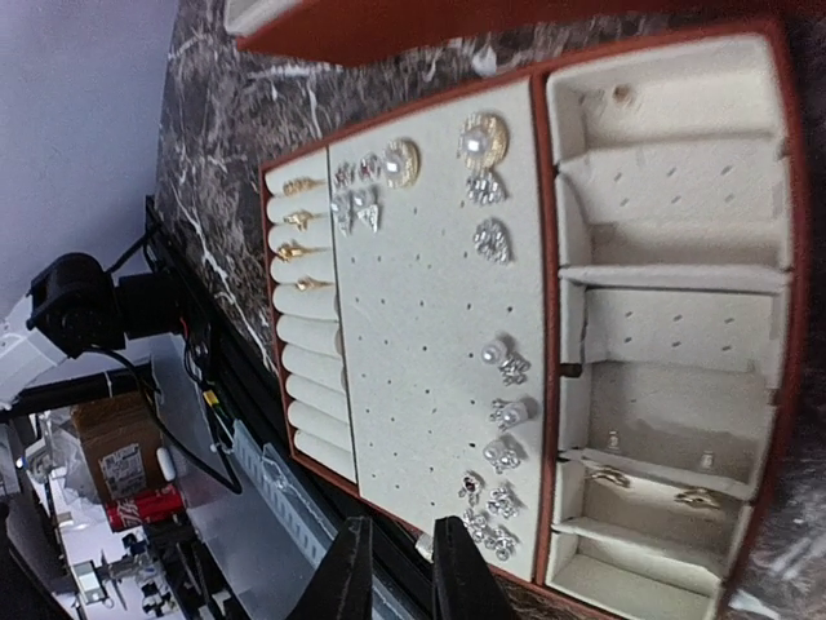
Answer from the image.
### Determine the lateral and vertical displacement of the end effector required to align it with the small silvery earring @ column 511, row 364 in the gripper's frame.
Right by 1.1 inches, up by 1.0 inches.

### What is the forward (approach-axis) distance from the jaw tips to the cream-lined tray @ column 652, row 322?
1.0 inches.

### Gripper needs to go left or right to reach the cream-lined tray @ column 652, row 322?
Right.

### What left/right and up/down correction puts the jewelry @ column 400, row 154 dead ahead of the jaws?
Left by 0.0 inches, up by 2.9 inches.

